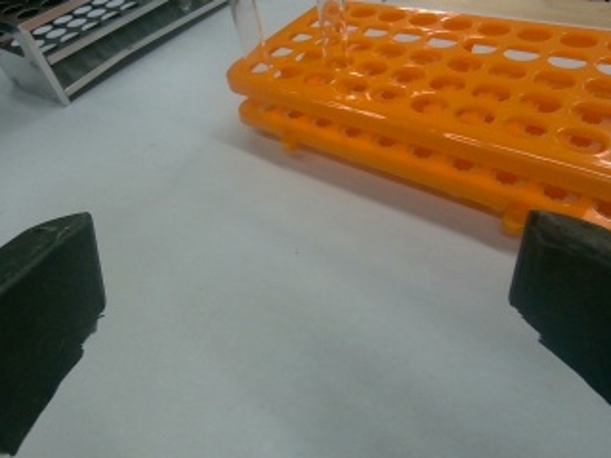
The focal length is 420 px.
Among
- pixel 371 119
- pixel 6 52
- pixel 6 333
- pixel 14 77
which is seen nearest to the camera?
pixel 6 333

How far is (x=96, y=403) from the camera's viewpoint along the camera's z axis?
0.573ft

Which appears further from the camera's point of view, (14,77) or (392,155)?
(14,77)

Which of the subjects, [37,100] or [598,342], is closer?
[598,342]

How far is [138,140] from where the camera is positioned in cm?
30.9

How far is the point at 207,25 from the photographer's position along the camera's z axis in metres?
0.443

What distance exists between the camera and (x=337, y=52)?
25.2 cm

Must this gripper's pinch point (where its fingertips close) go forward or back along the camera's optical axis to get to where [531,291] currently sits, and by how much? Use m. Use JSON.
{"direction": "back", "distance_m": 0.030}

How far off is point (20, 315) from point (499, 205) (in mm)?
203

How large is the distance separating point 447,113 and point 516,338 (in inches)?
4.21

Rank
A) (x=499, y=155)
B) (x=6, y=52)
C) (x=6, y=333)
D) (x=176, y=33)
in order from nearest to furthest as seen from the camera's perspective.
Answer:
(x=6, y=333) → (x=499, y=155) → (x=6, y=52) → (x=176, y=33)

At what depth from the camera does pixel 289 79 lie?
0.859 ft

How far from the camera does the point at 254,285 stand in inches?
8.26

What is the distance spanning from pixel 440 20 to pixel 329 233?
164mm

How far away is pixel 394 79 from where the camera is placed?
0.238m

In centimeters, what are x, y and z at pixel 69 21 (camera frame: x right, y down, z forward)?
(-21.3, -18.7, 35.8)

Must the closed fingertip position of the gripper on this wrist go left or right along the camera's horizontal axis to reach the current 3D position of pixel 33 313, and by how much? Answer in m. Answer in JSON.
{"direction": "left", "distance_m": 0.044}

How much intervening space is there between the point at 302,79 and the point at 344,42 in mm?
34

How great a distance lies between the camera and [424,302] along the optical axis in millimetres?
195

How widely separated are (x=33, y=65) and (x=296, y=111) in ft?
0.809

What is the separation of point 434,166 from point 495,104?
0.132 ft

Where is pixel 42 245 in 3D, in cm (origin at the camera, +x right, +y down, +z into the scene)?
(-4.5, 0.3, 6.8)

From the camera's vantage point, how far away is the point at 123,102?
352 mm

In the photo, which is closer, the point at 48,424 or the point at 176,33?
the point at 48,424

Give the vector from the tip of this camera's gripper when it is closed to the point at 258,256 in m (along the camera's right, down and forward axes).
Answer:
(-0.026, 0.008, 0.109)

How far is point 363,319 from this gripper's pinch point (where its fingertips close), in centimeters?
9.0

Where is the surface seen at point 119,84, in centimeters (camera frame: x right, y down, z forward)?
(-17.4, -13.5, 37.5)
